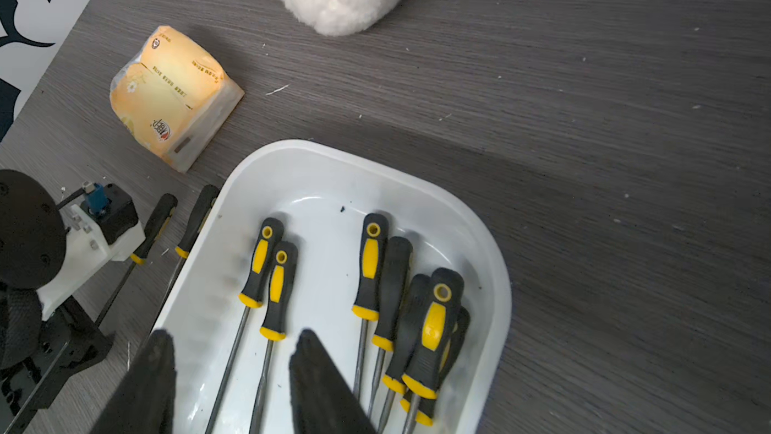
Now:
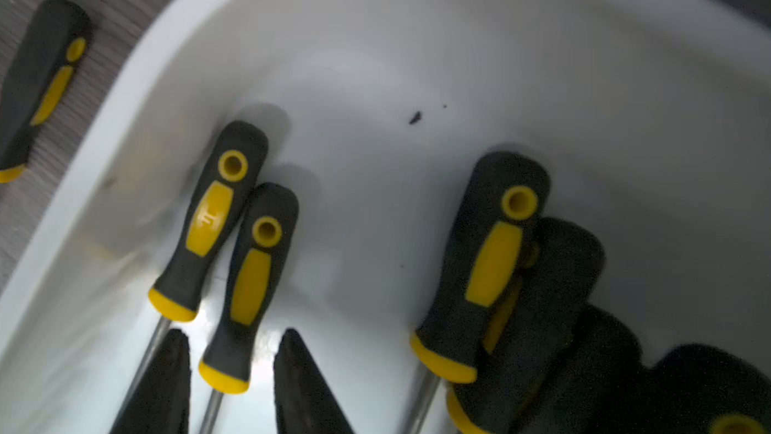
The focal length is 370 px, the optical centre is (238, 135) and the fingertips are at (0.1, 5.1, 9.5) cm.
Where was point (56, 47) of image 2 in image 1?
[206, 202]
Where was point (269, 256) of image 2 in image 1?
[283, 268]
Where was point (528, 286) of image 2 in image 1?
[385, 264]
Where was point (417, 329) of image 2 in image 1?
[355, 301]
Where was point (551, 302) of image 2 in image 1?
[392, 268]
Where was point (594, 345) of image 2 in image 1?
[416, 286]
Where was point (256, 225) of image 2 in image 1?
[277, 255]
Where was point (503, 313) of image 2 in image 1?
[380, 280]
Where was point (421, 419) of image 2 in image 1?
[366, 346]
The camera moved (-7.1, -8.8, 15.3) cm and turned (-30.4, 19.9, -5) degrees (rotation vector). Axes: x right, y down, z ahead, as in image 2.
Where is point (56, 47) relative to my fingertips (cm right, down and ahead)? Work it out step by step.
Same point in image 1: (206, 202)
Lens distortion: small, but non-square pixels can throw off triangulation
Depth ≈ 11.4 cm
Right of the camera ≈ -5.6 cm
Down from the camera ≈ -2.5 cm
From the fingertips = (right, down, depth) − fingertips = (-5.6, -2.5, 11.4) − (0.1, 5.1, 9.5) = (-5.7, -7.6, 1.9) cm
If I closed now, would that point be between the fingertips? no
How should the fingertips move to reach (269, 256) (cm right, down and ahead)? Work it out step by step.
Same point in image 1: (283, 268)
Lens distortion: small
Without the rotation = (283, 268) rotated by (30.4, -19.9, 5) degrees = (148, 62)
Parallax in y = 62 − 256 = -194 px
Pixels from centre = 62 − 135 = -73 px
Depth = (focal length × move down − pixels from centre × move ahead) / parallax = (370 × (-8.8) − (-73) × 15.3) / (-194) = (-3256 − (-1116.9)) / (-194) = -2139.1 / (-194) = 11.0 cm
Right of the camera ≈ 0.9 cm
Down from the camera ≈ 3.4 cm
From the fingertips = (right, down, depth) − fingertips = (0.9, 3.4, 11.0) − (0.1, 5.1, 9.5) = (0.8, -1.7, 1.5) cm
If I closed now, would that point be between the fingertips? no
